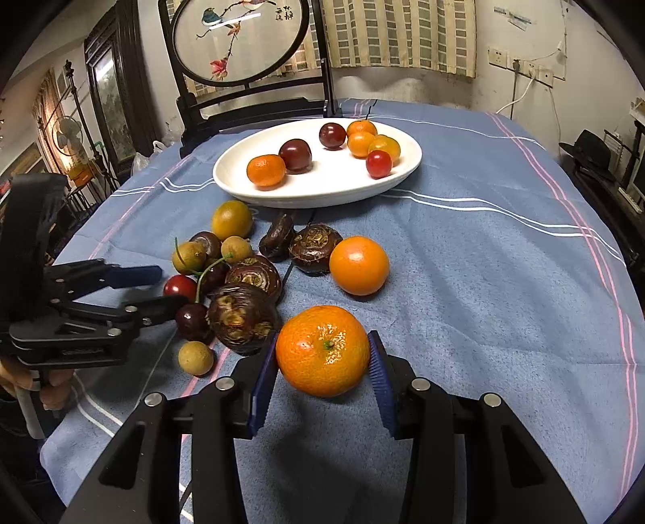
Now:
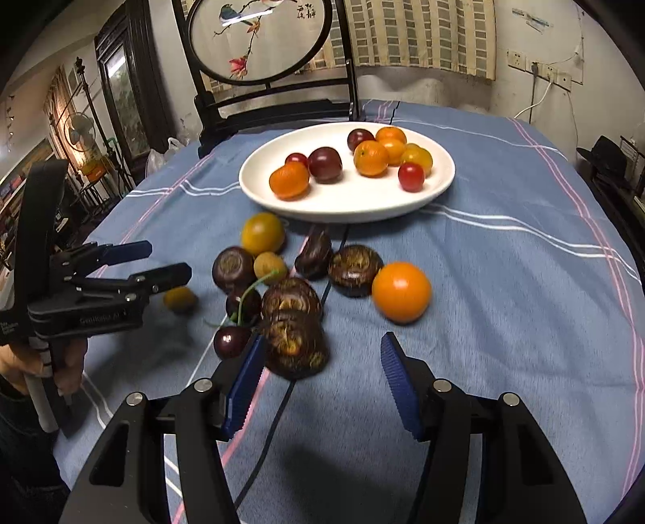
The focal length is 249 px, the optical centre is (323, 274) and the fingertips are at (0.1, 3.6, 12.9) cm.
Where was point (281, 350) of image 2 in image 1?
[227, 322]
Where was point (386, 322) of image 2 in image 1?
[345, 297]
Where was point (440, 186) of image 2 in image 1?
[405, 170]
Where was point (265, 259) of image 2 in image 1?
[231, 242]
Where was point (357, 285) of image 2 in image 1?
[315, 261]
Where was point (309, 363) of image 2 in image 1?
[256, 333]
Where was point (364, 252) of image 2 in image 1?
[323, 231]
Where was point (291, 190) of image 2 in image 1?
[261, 180]
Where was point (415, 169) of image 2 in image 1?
[383, 156]
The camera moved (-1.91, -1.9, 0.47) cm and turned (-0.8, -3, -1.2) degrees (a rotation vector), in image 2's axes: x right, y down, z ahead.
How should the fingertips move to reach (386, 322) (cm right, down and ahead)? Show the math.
In image 1: (345, 297)
Lens distortion: too large to triangulate
Depth ≈ 16.2 cm
Right of the camera ≈ 4.2 cm
Down from the camera ≈ 3.3 cm
From the fingertips = (right, down, depth) - fingertips = (4.2, 3.3, 16.2) - (0.1, 3.6, 12.9) = (4.1, -0.3, 3.3) cm
Would closing now pinch that exact spot? no
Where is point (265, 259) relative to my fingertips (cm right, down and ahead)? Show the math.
In image 1: (231, 242)
Lens distortion: too large to triangulate
Depth ≈ 19.0 cm
Right of the camera ≈ -4.6 cm
Down from the camera ≈ -1.1 cm
From the fingertips = (right, down, depth) - fingertips = (-4.6, -1.1, 19.0) - (0.1, 3.6, 12.9) = (-4.7, -4.7, 6.1) cm
Would closing now pinch that exact spot? no
